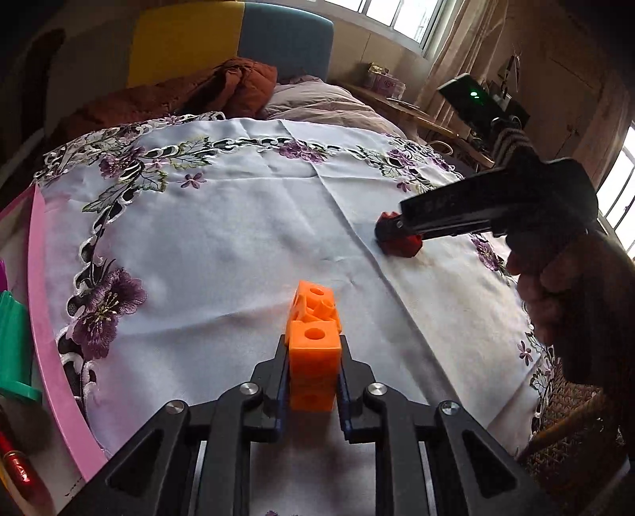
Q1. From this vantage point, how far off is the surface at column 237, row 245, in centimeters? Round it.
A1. 16 cm

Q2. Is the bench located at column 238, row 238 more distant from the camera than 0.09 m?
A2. yes

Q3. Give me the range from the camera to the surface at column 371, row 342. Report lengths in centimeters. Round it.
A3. 14 cm

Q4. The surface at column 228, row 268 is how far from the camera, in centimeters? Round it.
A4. 15 cm

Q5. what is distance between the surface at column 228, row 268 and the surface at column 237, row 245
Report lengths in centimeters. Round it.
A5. 2 cm

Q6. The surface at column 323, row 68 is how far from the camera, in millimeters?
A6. 693 mm

